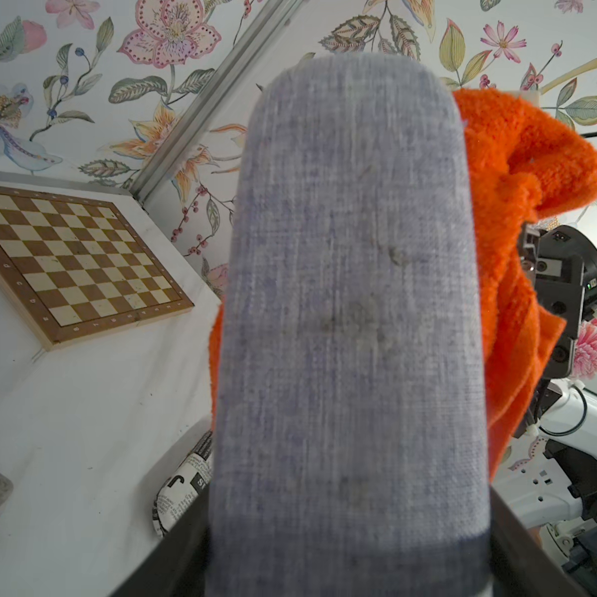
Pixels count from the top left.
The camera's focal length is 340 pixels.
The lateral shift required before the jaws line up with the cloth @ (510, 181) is 4.7 centimetres to the right.
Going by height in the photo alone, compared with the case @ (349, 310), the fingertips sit lower.
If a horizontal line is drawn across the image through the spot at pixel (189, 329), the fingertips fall below it.
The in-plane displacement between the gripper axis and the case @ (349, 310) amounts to 0.0 centimetres to the right and 5.3 centimetres up.
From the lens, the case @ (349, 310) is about 7.0 centimetres away.
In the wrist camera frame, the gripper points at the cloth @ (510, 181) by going up.
